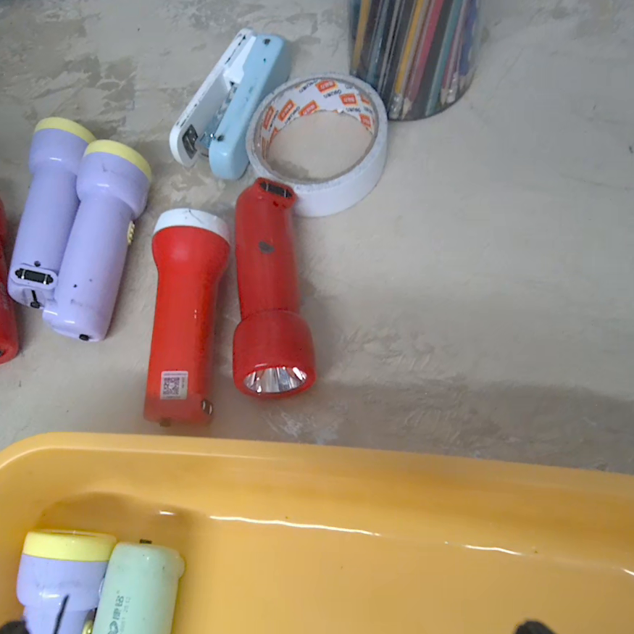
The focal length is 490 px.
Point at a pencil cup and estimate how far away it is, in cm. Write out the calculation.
Location: (416, 32)
Endpoints: (349, 35), (477, 35)
Size in the image = 477 - 349 = 128 px
Real size ≈ 7.7 cm
Depth = focal length * real size / size in the image = 490 * 7.7 / 128 = 29.5 cm
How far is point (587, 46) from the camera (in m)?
0.322
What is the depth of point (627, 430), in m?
0.247
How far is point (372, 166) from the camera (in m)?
0.305
